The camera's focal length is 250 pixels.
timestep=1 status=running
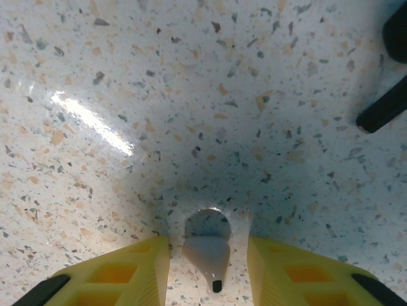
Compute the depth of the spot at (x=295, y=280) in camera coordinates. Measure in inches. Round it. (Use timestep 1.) 3in
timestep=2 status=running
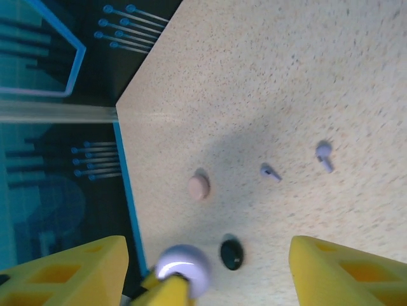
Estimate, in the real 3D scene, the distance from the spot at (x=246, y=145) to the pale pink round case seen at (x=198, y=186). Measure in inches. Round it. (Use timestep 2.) 5in
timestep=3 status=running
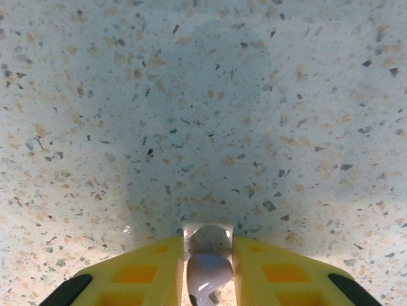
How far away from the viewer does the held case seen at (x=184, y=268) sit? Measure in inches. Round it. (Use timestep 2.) 8in
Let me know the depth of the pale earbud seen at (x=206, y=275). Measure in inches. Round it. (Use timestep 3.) 3in
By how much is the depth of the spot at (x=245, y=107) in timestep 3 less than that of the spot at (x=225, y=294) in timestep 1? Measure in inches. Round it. 1in
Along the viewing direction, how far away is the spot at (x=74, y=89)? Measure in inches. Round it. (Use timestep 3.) 3in
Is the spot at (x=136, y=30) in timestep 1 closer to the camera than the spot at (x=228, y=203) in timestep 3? yes
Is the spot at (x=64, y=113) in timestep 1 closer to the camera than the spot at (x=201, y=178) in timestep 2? yes
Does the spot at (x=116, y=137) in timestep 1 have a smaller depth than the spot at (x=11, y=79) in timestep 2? yes
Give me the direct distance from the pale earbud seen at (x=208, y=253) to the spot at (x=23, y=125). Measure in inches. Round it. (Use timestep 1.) 3in
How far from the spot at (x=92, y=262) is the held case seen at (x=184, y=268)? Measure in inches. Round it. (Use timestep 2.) 6in
